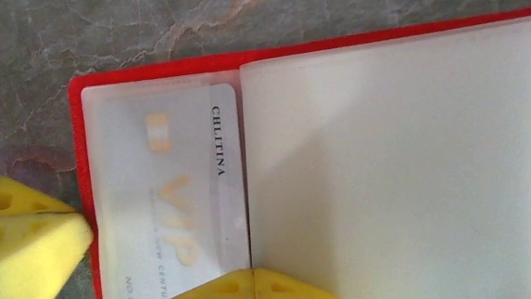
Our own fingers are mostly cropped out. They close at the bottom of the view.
**Question:** Lateral offset, tool tip to the silvery credit card in cm?
**Answer:** The TCP must translate sideways to align with the silvery credit card, by 2.6cm to the left.

**Question:** Am I supposed to move up or down in my camera frame to point at the silvery credit card?
**Answer:** Seen from the hand camera, aiming at the silvery credit card calls for a shift up.

**Question:** tcp to the silvery credit card along the approach axis, how far
(in cm)
**Answer:** The approach depth from the fingertips to the silvery credit card is about 2.0cm.

